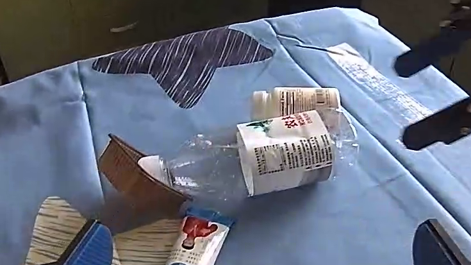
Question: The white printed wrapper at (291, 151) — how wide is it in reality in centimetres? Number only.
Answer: 7.4

